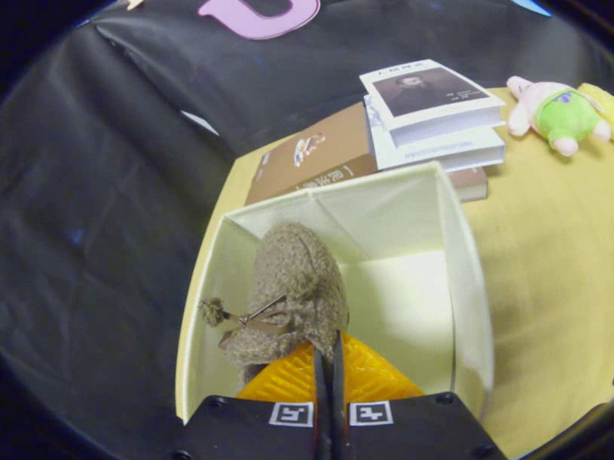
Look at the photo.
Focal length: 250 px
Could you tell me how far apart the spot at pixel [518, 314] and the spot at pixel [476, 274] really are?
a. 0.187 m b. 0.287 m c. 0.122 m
a. 0.187 m
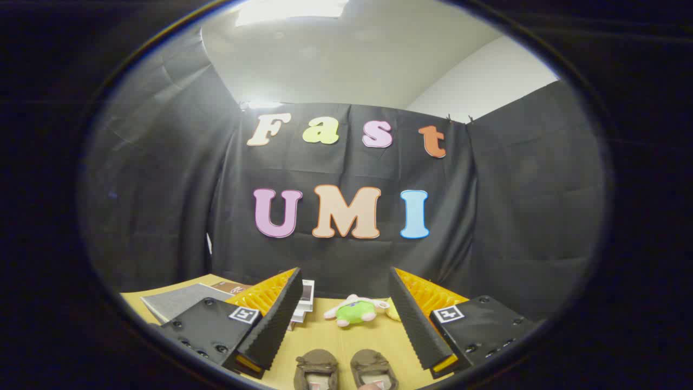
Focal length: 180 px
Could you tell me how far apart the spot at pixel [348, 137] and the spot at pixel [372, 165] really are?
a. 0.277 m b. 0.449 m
a. 0.277 m
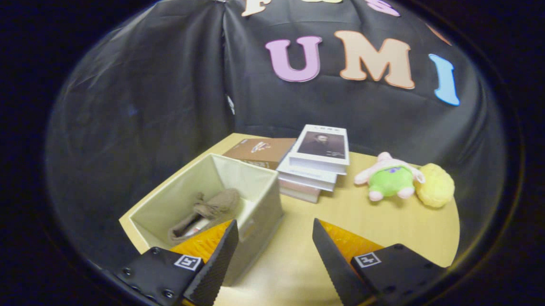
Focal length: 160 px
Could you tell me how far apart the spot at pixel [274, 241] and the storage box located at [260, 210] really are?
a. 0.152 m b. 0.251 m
a. 0.152 m
